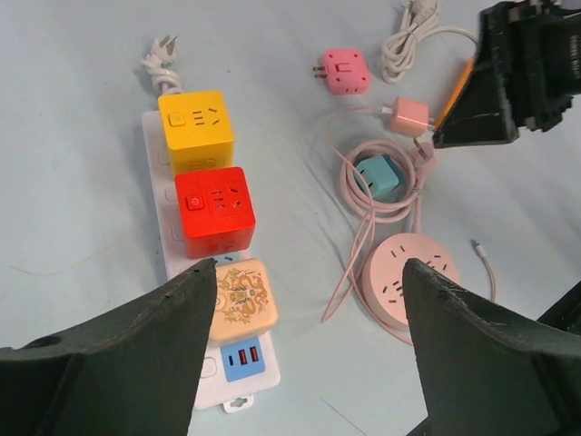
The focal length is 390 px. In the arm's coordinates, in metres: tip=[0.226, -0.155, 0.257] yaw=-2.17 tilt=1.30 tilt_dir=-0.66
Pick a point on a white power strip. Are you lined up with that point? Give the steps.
White power strip: pixel (223, 392)
Spot straight below the gripper: (266, 335)
Error right in the picture ≈ -0.031 m
Error up in the picture ≈ -0.043 m
Picture right, in the arm's axes = (cos(yaw), sin(yaw)) = (cos(-2.17), sin(-2.17)) = (-0.564, -0.826)
Picture up, in the arm's axes = (-sin(yaw), cos(yaw)) = (0.826, -0.564)
Move = error right × picture right + error up × picture up = -0.031 × (-0.564, -0.826) + (-0.043) × (0.826, -0.564) = (-0.018, 0.050) m
Goal = tip + move = (0.226, -0.155) + (-0.018, 0.050) = (0.208, -0.105) m
Length of the move = √((-0.018)² + 0.050²) = 0.053 m
Lined up (within 0.02 m)? 0.053 ≥ 0.02, so no
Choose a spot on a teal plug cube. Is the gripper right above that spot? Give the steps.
Teal plug cube: pixel (376, 170)
Spot straight below the gripper: (266, 335)
Error right in the picture ≈ 0.119 m
Error up in the picture ≈ 0.188 m
Picture right, in the arm's axes = (cos(yaw), sin(yaw)) = (cos(-2.17), sin(-2.17)) = (-0.564, -0.826)
Picture up, in the arm's axes = (-sin(yaw), cos(yaw)) = (0.826, -0.564)
Move = error right × picture right + error up × picture up = 0.119 × (-0.564, -0.826) + 0.188 × (0.826, -0.564) = (0.088, -0.204) m
Goal = tip + move = (0.226, -0.155) + (0.088, -0.204) = (0.314, -0.359) m
Length of the move = √(0.088² + (-0.204)²) = 0.222 m
Lined up (within 0.02 m)? 0.222 ≥ 0.02, so no
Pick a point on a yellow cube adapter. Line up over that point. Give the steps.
Yellow cube adapter: pixel (193, 111)
Spot straight below the gripper: (266, 335)
Error right in the picture ≈ -0.078 m
Error up in the picture ≈ 0.192 m
Picture right, in the arm's axes = (cos(yaw), sin(yaw)) = (cos(-2.17), sin(-2.17)) = (-0.564, -0.826)
Picture up, in the arm's axes = (-sin(yaw), cos(yaw)) = (0.826, -0.564)
Move = error right × picture right + error up × picture up = -0.078 × (-0.564, -0.826) + 0.192 × (0.826, -0.564) = (0.203, -0.044) m
Goal = tip + move = (0.226, -0.155) + (0.203, -0.044) = (0.429, -0.199) m
Length of the move = √(0.203² + (-0.044)²) = 0.208 m
Lined up to begin with (within 0.02 m)? 0.208 ≥ 0.02, so no
